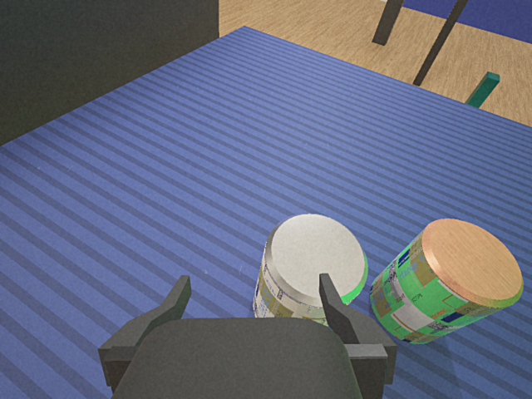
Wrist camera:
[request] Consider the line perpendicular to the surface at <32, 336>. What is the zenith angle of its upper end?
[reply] Approximately 0°
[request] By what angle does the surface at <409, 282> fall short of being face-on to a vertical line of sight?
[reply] Approximately 90°
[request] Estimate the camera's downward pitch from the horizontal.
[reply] Approximately 50°
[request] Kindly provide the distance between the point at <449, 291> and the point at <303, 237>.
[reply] Approximately 10.8cm
